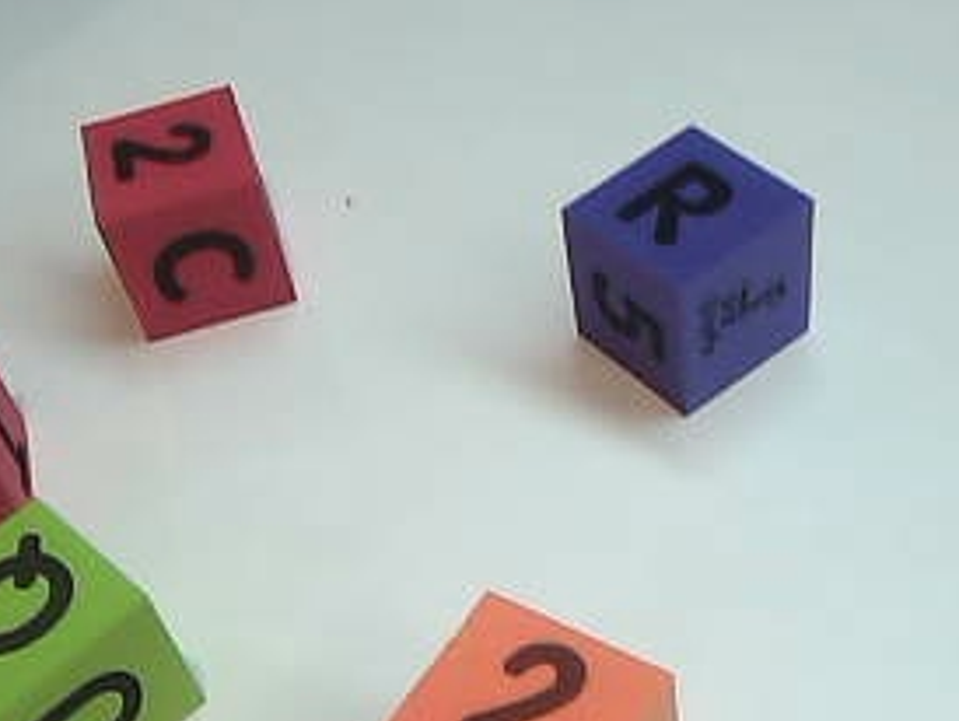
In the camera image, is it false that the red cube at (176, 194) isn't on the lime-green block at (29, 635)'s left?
no

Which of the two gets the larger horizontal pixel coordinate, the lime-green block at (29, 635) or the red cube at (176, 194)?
the red cube

